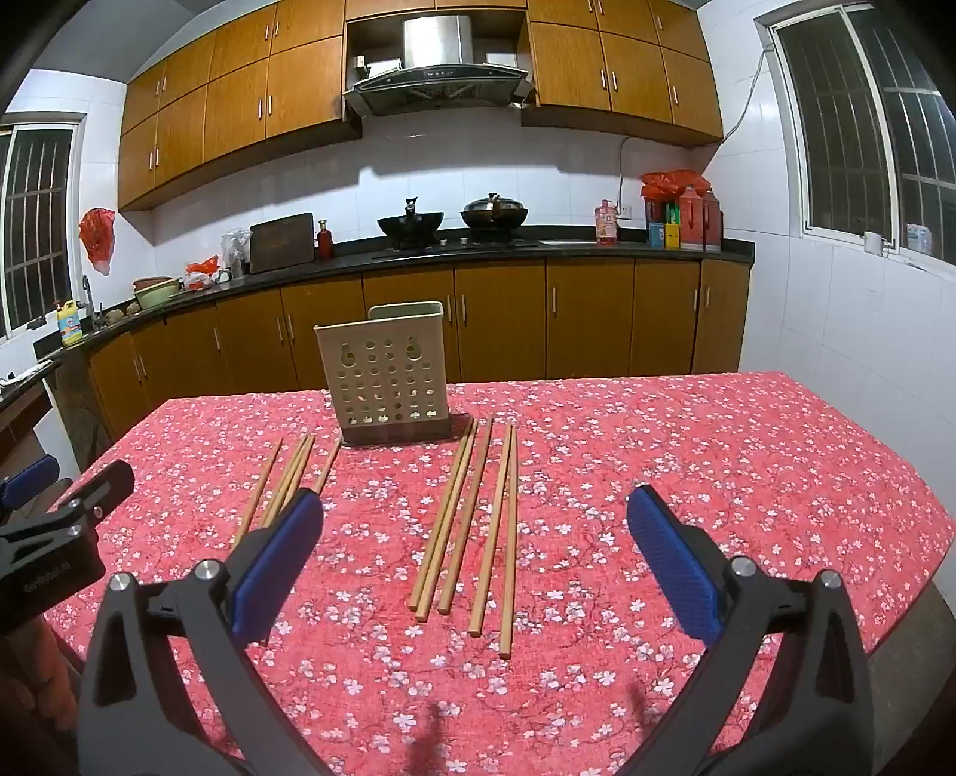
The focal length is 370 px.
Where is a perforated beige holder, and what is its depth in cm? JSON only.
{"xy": [383, 365], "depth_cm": 36.7}
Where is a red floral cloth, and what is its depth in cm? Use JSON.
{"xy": [609, 628], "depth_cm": 18.6}
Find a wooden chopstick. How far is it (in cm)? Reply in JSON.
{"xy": [453, 473], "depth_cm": 34.4}
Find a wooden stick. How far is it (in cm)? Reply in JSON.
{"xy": [479, 604], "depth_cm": 21.1}
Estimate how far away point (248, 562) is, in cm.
6.4
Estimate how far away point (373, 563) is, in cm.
24.9
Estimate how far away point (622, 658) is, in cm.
16.5
